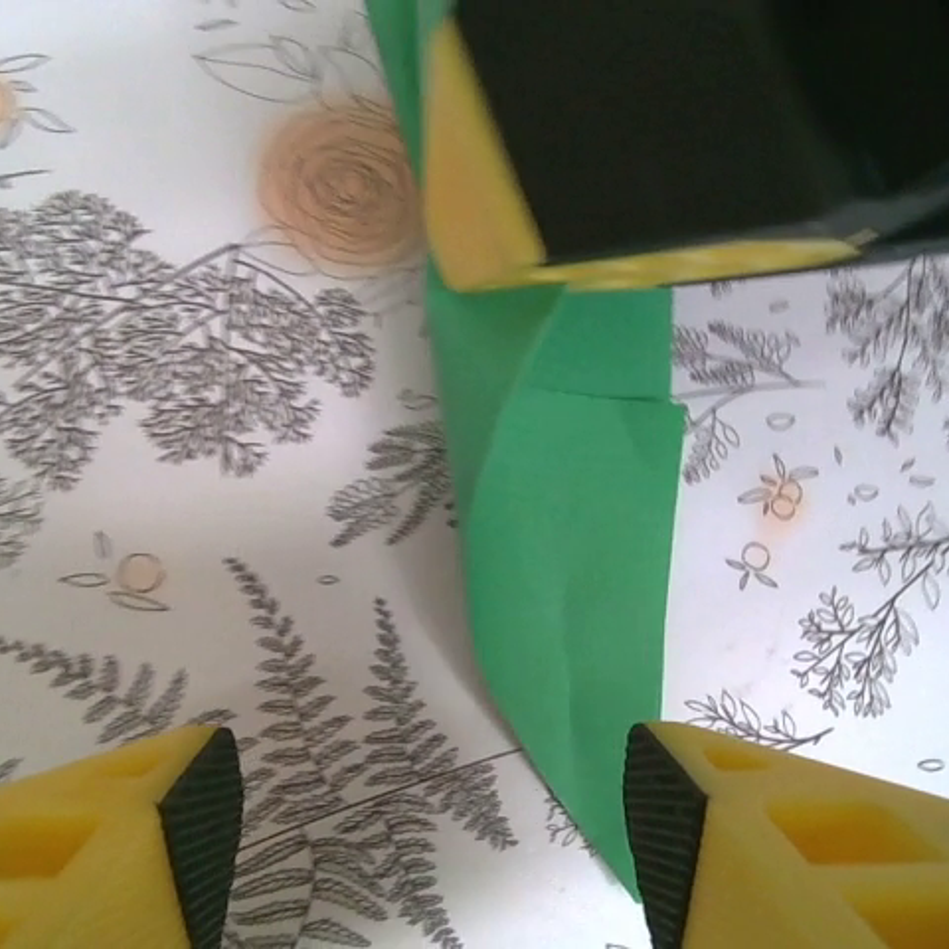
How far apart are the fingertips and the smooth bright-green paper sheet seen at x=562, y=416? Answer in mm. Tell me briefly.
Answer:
About 81 millimetres from the smooth bright-green paper sheet.
